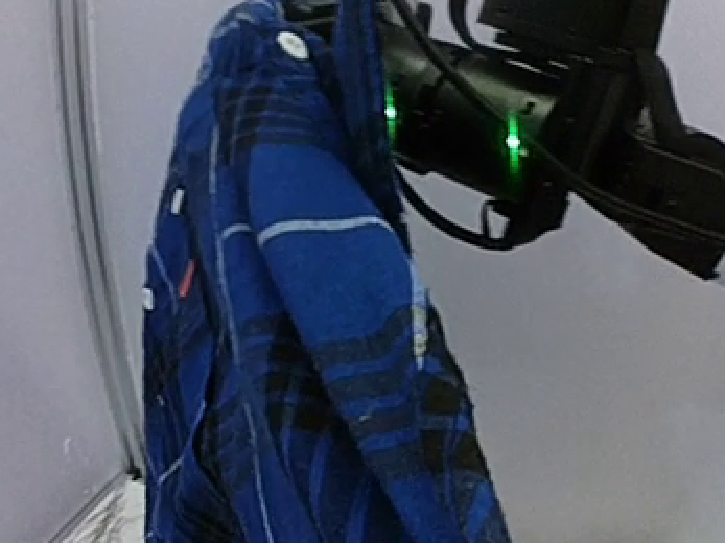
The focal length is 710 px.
(1) Which has more distance from the camera: point 53,391 or point 638,422? Tell me briefly.
Solution: Farther: point 53,391
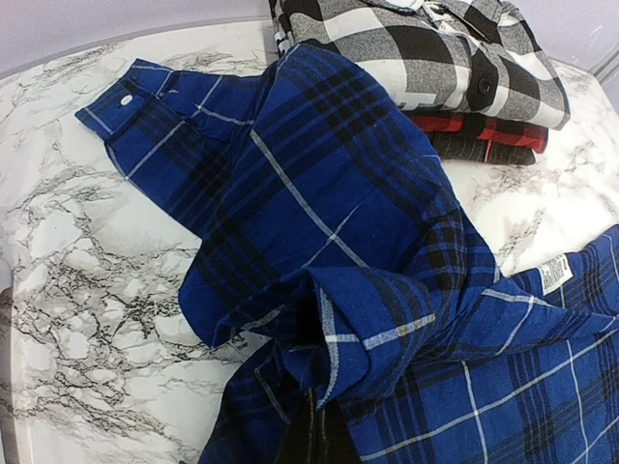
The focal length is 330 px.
(2) Which has more distance from the camera: point 582,307 or point 116,286? Tell me briefly.
Solution: Farther: point 582,307
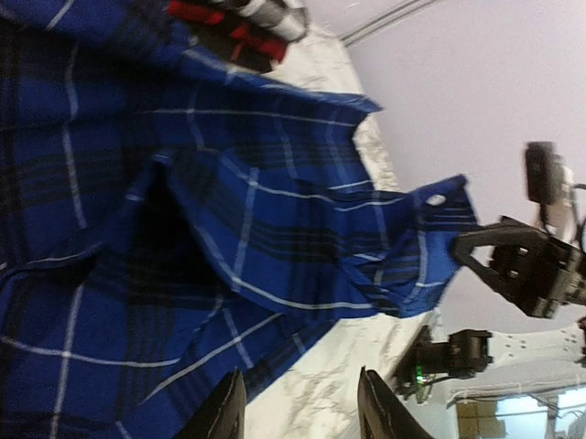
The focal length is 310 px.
(3) Which has more distance from the camera: point 166,287 or point 340,34? Tell me briefly.
Solution: Farther: point 340,34
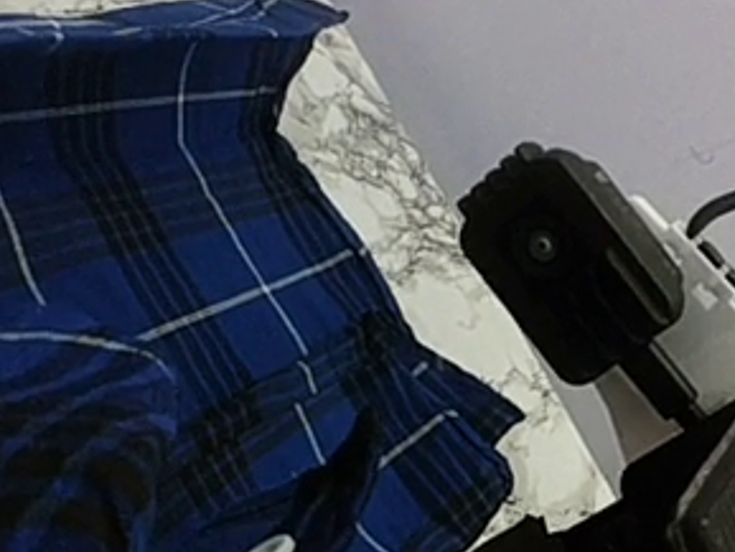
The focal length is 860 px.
(4) Which has more distance from the camera: point 560,258 or point 502,59? Tell me briefly.
Solution: Farther: point 502,59
